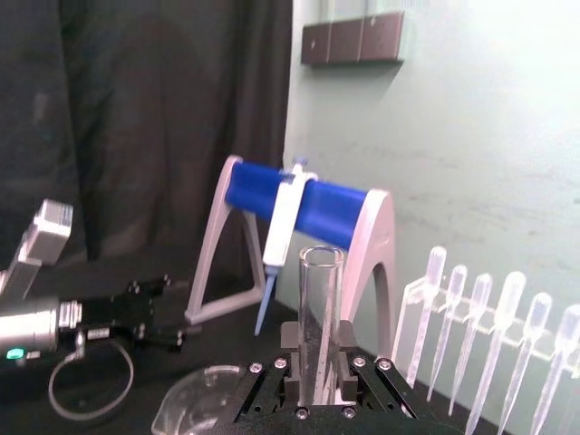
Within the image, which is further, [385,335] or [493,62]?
[493,62]

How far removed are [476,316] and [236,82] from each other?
75.3 cm

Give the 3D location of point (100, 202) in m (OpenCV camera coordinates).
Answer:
(-0.414, -0.034, 0.775)

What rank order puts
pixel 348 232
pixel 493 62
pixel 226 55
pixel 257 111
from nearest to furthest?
pixel 348 232, pixel 493 62, pixel 226 55, pixel 257 111

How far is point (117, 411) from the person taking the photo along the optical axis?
1.370 feet

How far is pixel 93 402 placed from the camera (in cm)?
42.6

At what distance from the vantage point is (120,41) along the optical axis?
0.709 meters

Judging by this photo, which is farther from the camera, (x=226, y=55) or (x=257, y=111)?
(x=257, y=111)

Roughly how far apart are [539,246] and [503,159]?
0.552 ft

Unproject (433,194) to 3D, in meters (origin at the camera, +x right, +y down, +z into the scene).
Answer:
(0.304, -0.050, 0.750)

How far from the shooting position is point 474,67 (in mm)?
655

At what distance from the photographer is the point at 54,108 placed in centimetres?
66.5

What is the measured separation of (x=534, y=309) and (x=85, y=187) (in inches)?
31.06

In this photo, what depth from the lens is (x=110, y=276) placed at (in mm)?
724

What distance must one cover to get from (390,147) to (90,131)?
63.6 centimetres

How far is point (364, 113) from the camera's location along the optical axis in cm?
83.4

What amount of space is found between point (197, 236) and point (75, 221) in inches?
11.47

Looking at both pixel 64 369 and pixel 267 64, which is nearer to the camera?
pixel 64 369

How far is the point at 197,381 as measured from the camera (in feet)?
1.037

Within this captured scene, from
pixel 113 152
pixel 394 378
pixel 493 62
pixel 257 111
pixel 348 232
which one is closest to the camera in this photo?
pixel 394 378

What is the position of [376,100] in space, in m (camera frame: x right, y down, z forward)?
(0.198, -0.268, 0.808)

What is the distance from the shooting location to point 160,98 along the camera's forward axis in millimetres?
792

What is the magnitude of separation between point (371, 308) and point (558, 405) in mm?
415
